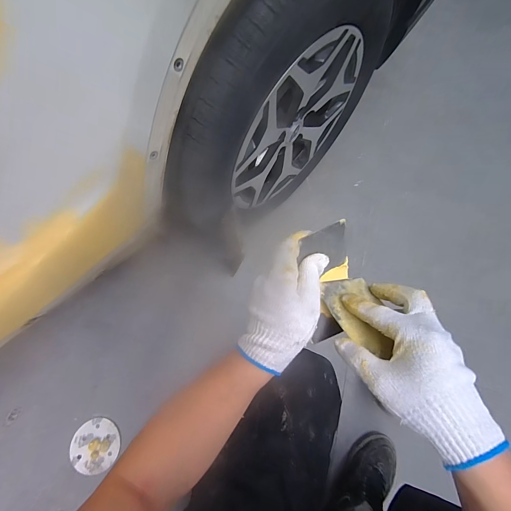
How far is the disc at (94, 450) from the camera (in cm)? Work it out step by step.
Edge pixels: (94, 417), (94, 475)
Real size ≈ 15.1 cm
Size in pixels = 475 − 417 = 58 px
Focal length ≈ 290 px
Depth = focal length × real size / size in pixels = 290 × 15.1 / 58 = 75.5 cm
